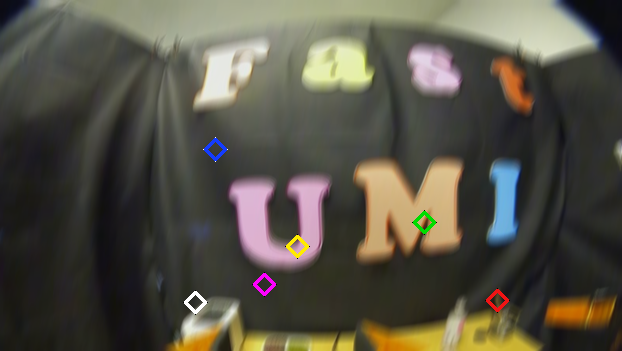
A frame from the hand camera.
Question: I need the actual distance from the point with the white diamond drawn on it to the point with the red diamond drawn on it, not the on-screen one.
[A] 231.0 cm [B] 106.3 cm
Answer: B

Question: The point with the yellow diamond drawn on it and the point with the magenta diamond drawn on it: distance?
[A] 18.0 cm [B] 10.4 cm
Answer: A

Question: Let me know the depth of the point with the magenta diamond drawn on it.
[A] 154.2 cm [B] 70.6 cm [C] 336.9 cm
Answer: B

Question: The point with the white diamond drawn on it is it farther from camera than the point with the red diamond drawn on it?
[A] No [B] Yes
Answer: B

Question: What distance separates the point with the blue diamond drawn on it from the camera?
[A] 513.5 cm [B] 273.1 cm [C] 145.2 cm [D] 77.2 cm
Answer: D

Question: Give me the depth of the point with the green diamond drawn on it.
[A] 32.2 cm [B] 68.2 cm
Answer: B

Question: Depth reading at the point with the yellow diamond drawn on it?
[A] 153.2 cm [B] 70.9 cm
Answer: B

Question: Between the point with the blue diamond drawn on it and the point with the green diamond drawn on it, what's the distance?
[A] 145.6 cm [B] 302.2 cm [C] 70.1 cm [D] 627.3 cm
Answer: C

